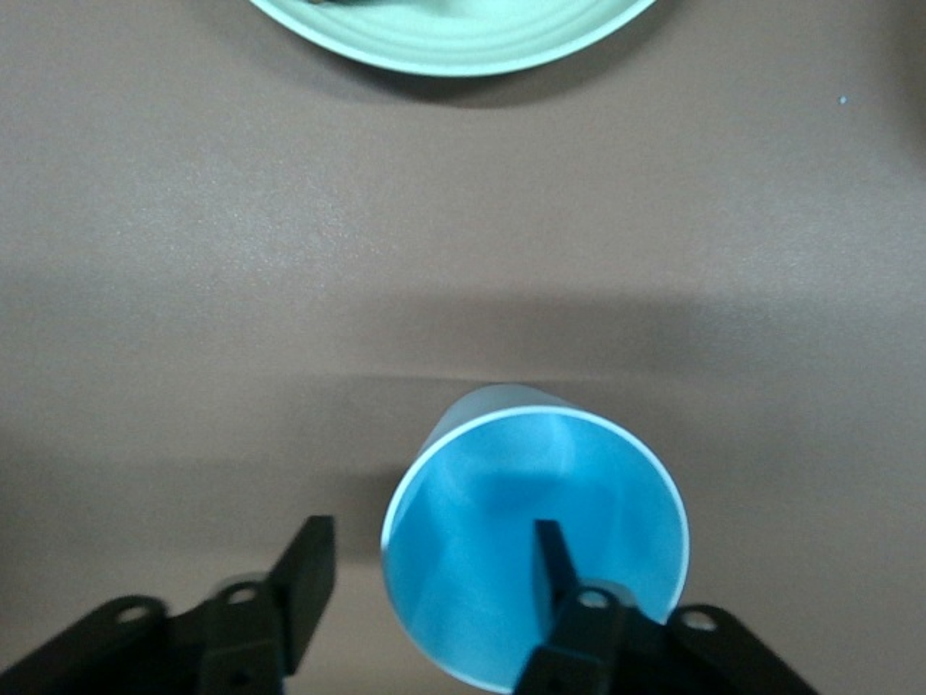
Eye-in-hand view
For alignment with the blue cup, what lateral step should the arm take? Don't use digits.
Right by three centimetres
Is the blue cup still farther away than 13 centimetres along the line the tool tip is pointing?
No
